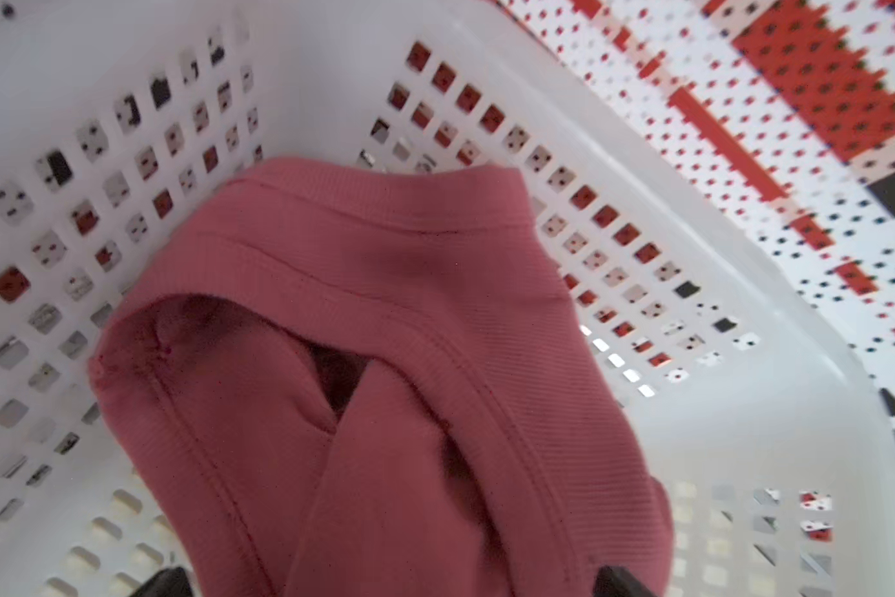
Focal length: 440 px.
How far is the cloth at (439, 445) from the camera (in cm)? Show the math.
Physical size ≈ 13.0 cm
Endpoints: (182, 539), (606, 385)
Size in pixels = √((606 - 182)² + (539 - 385)²) = 451 px
Depth = focal length × physical size / size in pixels = 440 × 13.0 / 451 = 12.7 cm
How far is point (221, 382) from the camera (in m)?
0.127
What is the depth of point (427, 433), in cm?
12.1
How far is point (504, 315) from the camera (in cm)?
13.5
